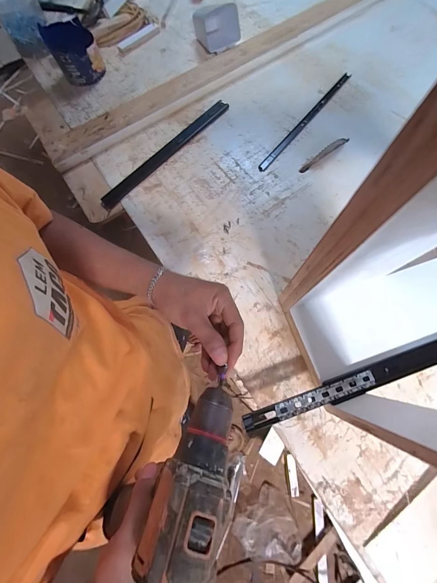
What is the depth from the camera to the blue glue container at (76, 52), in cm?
79.1
